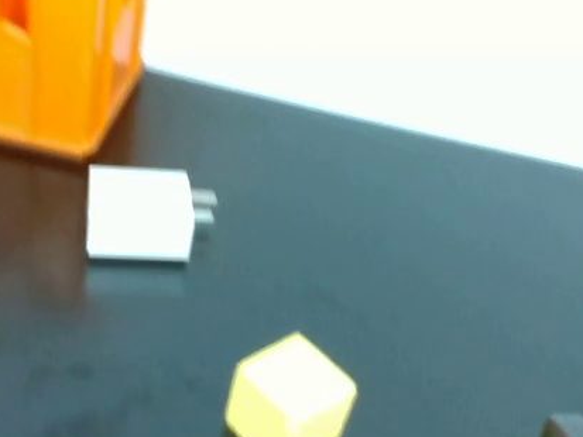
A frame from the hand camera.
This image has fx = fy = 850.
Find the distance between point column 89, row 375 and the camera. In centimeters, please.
37 cm
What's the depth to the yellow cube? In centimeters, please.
34 cm
